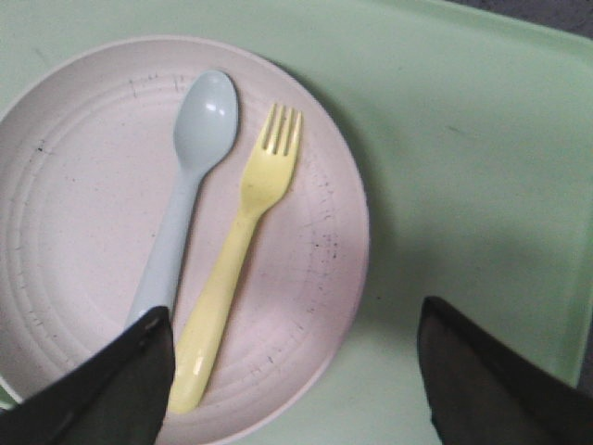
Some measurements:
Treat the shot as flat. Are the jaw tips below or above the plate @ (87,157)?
In the shot, the jaw tips are below the plate @ (87,157).
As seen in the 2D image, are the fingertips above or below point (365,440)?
The fingertips appear above point (365,440) in the 2D image.
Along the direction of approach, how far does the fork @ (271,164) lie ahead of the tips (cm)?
The fork @ (271,164) lies ahead of the gripper tips, along the gripper axis, by 13 cm.
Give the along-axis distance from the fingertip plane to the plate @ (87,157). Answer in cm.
Along the tool axis, the plate @ (87,157) sits beyond the tool tip by 14 cm.
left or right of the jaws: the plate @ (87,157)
With the gripper as reference, the plate @ (87,157) sits to the left.
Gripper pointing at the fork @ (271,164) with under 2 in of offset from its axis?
yep
